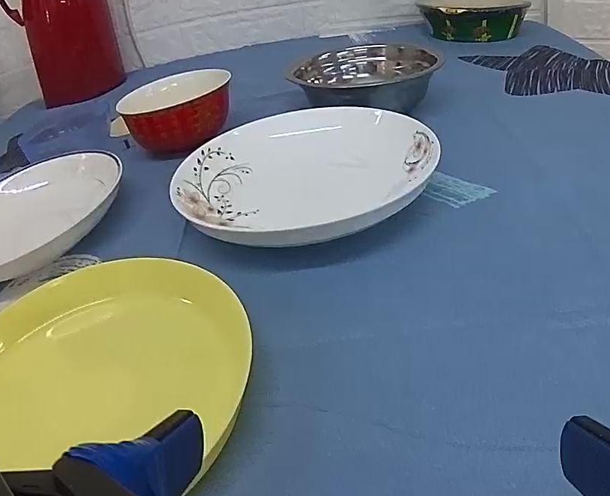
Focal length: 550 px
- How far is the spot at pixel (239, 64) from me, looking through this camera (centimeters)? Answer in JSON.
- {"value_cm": 75}
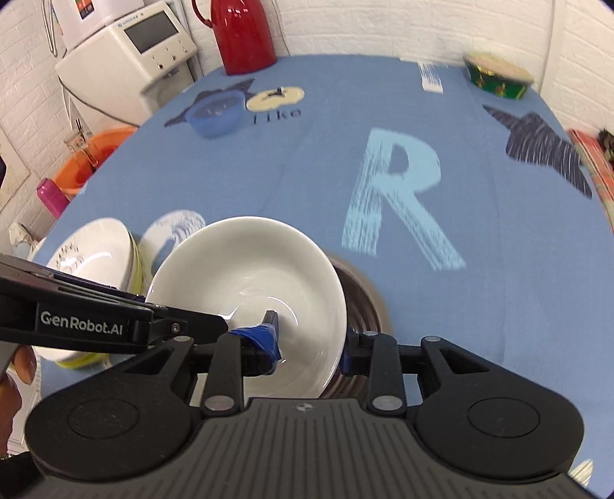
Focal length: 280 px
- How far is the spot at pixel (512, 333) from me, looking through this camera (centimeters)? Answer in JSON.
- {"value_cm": 18}
